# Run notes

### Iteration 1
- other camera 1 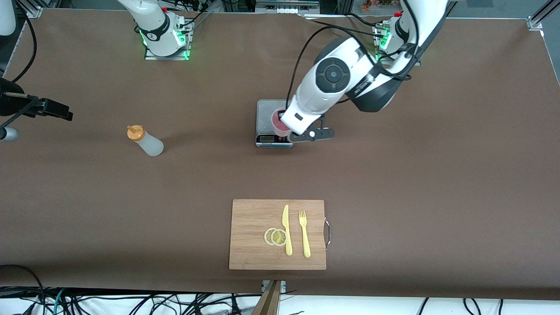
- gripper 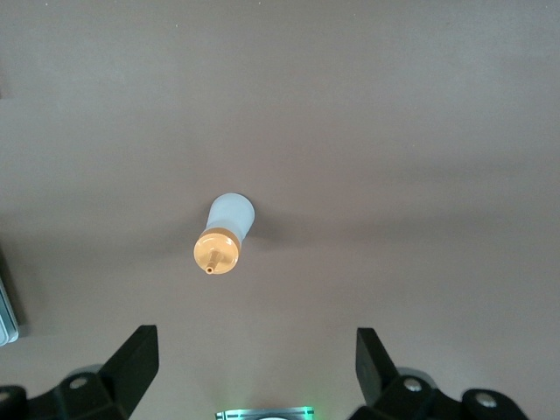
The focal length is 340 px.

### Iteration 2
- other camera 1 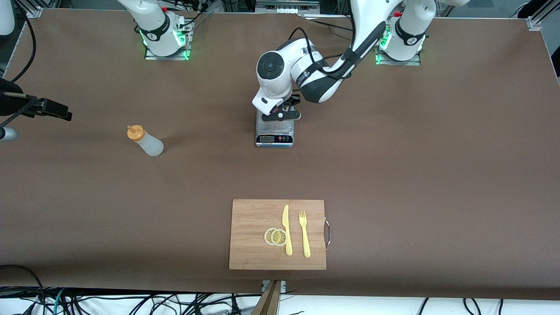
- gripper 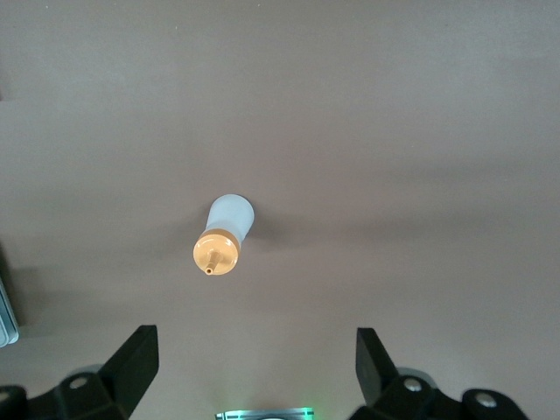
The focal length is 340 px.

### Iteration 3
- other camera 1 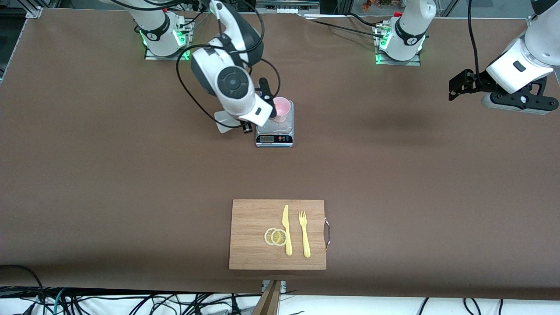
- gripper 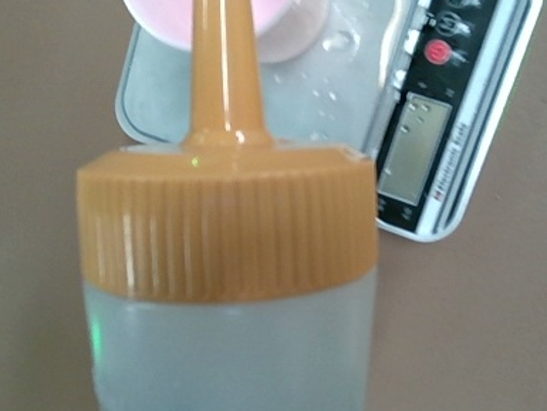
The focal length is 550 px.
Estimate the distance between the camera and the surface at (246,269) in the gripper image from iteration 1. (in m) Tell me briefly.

It's about 0.578 m away.

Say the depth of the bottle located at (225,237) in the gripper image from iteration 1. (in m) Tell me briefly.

It's 0.391 m away.

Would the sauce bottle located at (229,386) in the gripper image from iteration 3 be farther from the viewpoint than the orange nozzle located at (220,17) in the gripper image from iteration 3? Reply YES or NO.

NO

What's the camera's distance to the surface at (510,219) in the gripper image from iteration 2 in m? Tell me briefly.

Roughly 0.557 m from the viewpoint.

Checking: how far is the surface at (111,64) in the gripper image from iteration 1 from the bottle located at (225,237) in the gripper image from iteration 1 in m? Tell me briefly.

Around 0.312 m, point to point.

